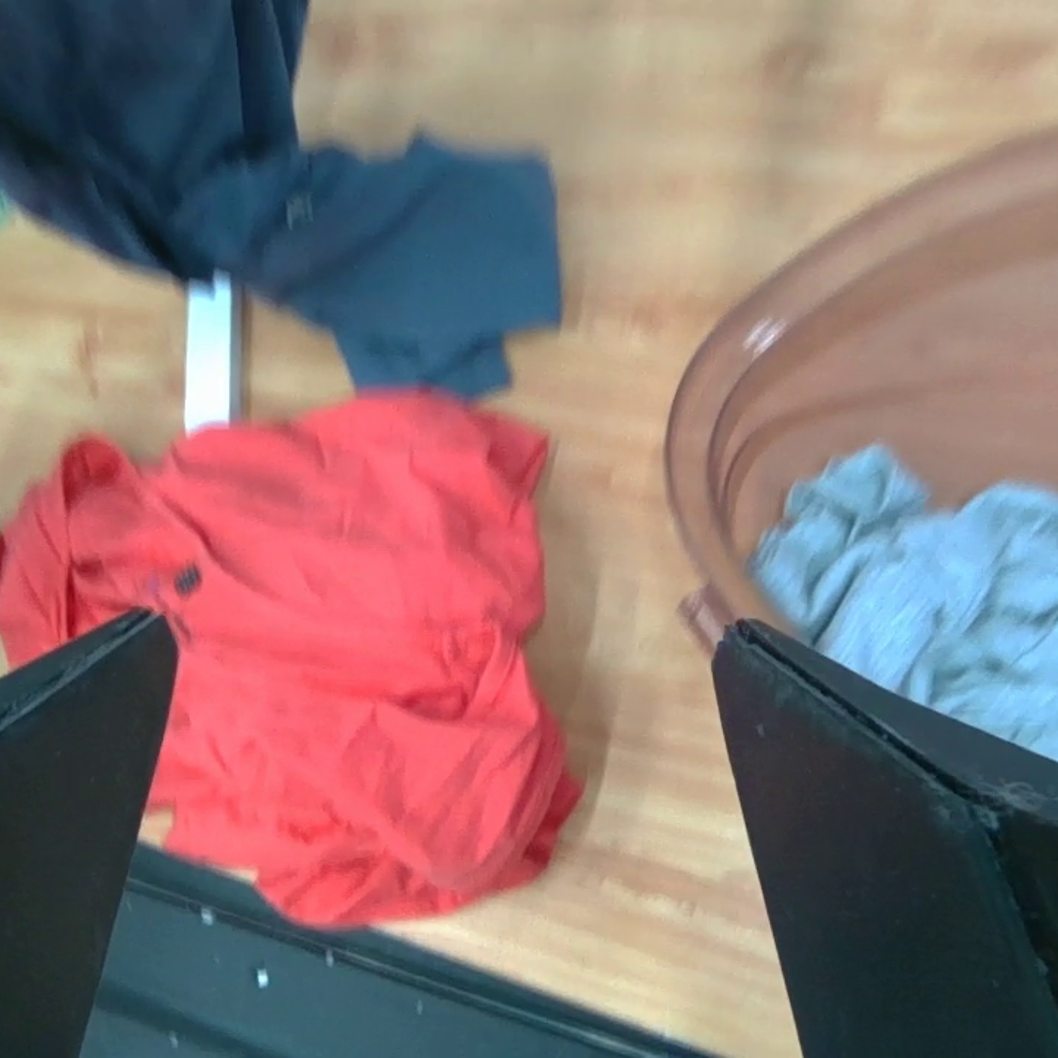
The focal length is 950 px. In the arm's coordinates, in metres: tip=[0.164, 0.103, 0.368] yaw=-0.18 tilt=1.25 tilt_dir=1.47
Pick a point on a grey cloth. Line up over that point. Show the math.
Grey cloth: pixel (1016, 595)
Spot straight below the gripper: (612, 802)
Gap right in the image ≈ 0.186 m
Gap up in the image ≈ 0.081 m
Image right, in the arm's axes = (cos(yaw), sin(yaw)) = (cos(-0.18), sin(-0.18)) = (0.984, -0.179)
Image up, in the arm's axes = (-sin(yaw), cos(yaw)) = (0.179, 0.984)
Move = gap right × image right + gap up × image up = 0.186 × (0.984, -0.179) + 0.081 × (0.179, 0.984) = (0.198, 0.046) m
New position = tip + move = (0.164, 0.103) + (0.198, 0.046) = (0.362, 0.149) m
Distance to move = √(0.198² + 0.046²) = 0.203 m
Lined up before moving (within 0.02 m)? 0.203 ≥ 0.02, so no
